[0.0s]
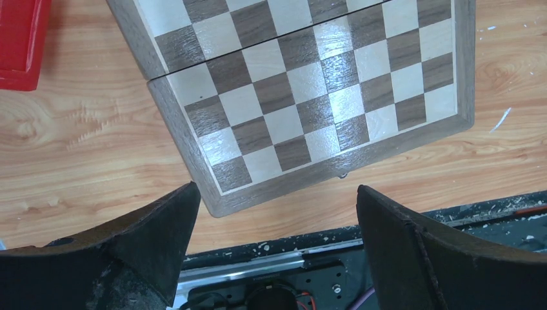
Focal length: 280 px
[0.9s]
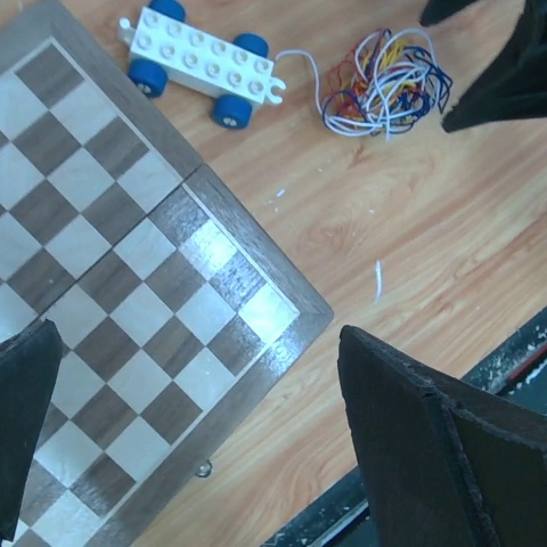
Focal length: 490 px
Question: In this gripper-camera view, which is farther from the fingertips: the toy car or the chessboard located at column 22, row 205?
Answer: The toy car

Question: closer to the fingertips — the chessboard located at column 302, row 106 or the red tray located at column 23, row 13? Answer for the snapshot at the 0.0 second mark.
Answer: The chessboard

